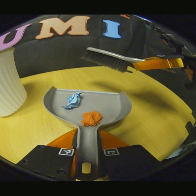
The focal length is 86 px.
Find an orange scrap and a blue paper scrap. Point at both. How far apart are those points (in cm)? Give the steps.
Orange scrap: at (91, 118), depth ≈ 16.9 cm
Blue paper scrap: at (73, 100), depth ≈ 20.7 cm
Difference in the image plane ≈ 6.0 cm
Depth difference = 20.7 − 16.9 = 3.8 cm
Total distance = √(difference in the image plane² + depth difference²) = √(6.0² + 3.8²) = 7.1 cm
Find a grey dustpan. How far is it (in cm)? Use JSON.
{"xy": [105, 102], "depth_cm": 22.6}
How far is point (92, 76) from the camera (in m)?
0.399
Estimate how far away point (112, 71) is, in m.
0.479
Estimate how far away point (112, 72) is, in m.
0.458
